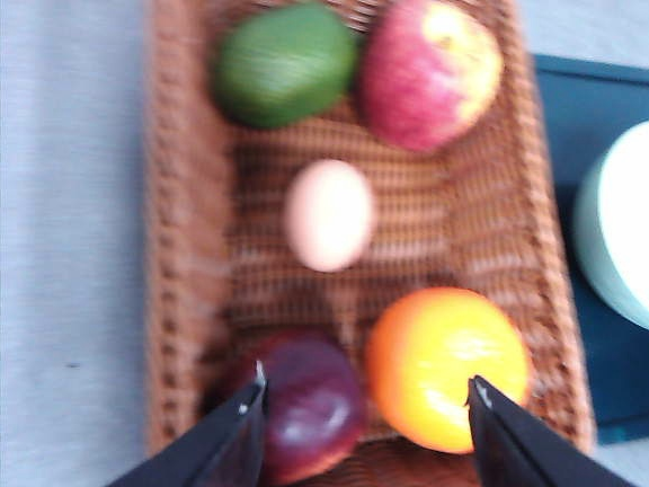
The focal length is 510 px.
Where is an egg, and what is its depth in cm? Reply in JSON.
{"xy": [328, 215], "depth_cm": 24.9}
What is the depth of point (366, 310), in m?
0.285
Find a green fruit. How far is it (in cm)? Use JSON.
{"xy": [270, 63], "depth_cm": 24.1}
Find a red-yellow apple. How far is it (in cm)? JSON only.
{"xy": [429, 73], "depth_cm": 24.9}
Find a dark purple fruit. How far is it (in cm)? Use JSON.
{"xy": [309, 407], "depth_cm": 20.3}
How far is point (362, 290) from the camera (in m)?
0.286
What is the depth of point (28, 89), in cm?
26.4
